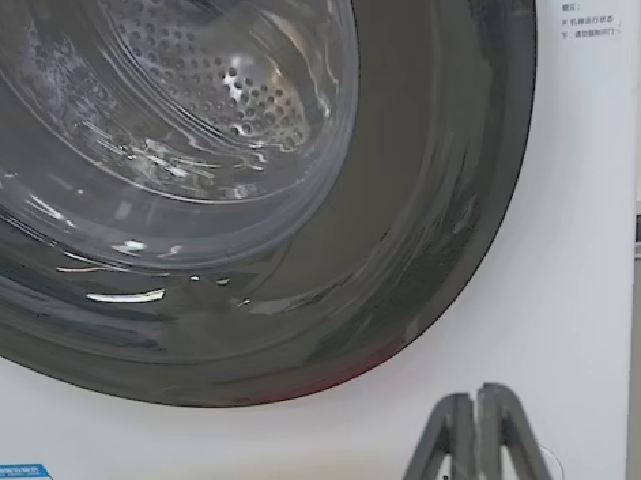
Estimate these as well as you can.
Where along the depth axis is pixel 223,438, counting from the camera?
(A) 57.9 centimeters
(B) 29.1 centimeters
A
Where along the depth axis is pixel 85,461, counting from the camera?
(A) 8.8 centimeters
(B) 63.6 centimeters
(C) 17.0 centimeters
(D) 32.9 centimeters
B
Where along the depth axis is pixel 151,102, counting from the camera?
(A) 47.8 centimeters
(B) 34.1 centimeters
A
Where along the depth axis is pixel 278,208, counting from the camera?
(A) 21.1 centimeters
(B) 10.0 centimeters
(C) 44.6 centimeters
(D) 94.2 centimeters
C
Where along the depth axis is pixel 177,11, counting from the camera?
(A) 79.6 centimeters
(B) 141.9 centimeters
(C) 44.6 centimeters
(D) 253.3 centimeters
C
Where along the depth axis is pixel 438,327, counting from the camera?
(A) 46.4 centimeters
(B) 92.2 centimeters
A
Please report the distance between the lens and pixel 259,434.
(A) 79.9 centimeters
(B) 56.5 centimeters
B
